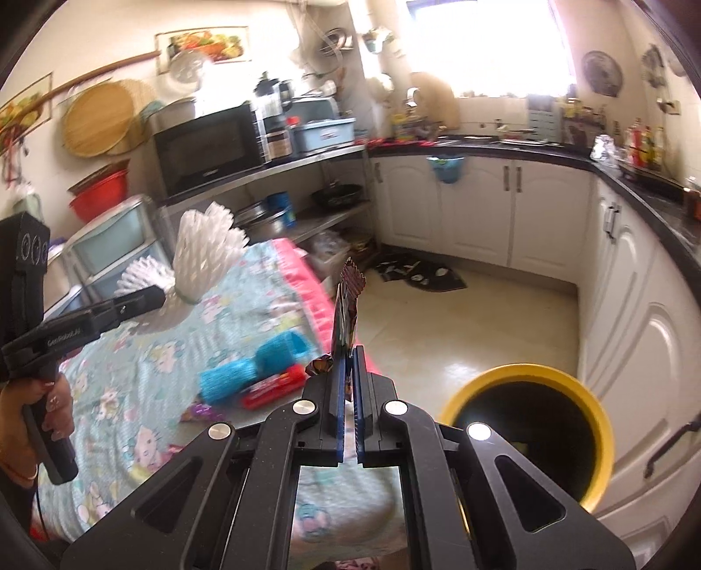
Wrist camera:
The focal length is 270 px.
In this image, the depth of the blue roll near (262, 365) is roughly 13.3 in.
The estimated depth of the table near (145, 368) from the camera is 15.5 in.
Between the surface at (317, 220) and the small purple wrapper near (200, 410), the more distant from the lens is the surface at (317, 220).
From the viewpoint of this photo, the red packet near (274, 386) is 12.4 in away.
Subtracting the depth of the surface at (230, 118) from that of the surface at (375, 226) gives 37.6 in.
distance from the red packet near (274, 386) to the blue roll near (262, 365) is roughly 1.5 in
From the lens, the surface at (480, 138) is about 52.7 in away.
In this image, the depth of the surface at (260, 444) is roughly 2.4 in.
